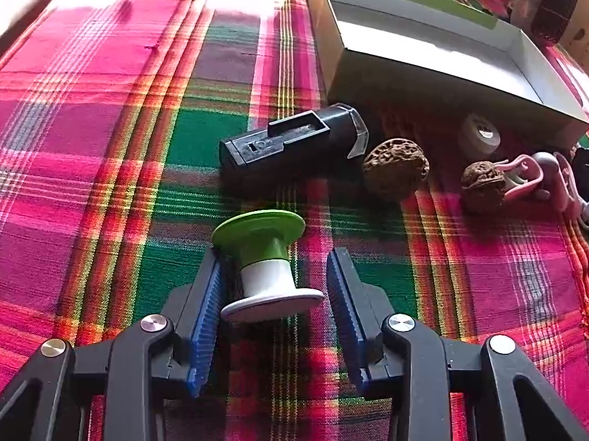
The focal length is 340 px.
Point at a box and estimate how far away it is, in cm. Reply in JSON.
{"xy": [387, 40], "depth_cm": 25.5}
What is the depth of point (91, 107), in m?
0.167
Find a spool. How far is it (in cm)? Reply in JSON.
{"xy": [258, 238], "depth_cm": 11.2}
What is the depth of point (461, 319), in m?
0.126
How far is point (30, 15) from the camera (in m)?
0.260
